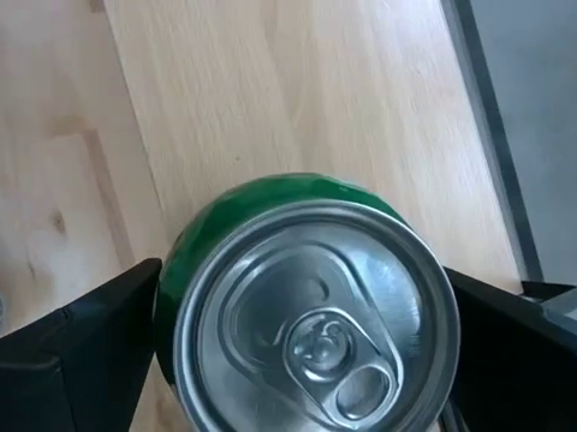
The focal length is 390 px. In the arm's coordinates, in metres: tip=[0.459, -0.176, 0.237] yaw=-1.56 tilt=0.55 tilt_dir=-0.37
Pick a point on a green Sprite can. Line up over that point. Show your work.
Green Sprite can: pixel (310, 317)
Where the gripper would land: (297, 277)
Gap right in the image ≈ -0.009 m (measured in the arm's xy plane; from this camera angle, the point appears right of the landing spot)
Gap up in the image ≈ -0.007 m
Image right, in the arm's axes = (cos(yaw), sin(yaw)) = (cos(-1.56), sin(-1.56)) = (0.011, -1.000)
Image up, in the arm's axes = (-sin(yaw), cos(yaw)) = (1.000, 0.011)
Move = gap right × image right + gap up × image up = -0.009 × (0.011, -1.000) + (-0.007) × (1.000, 0.011) = (-0.007, 0.009) m
New position = tip + move = (0.459, -0.176) + (-0.007, 0.009) = (0.452, -0.167) m
Distance to move = √((-0.007)² + 0.009²) = 0.011 m
Lined up to begin with (within 0.02 m)? 0.011 < 0.02, so yes
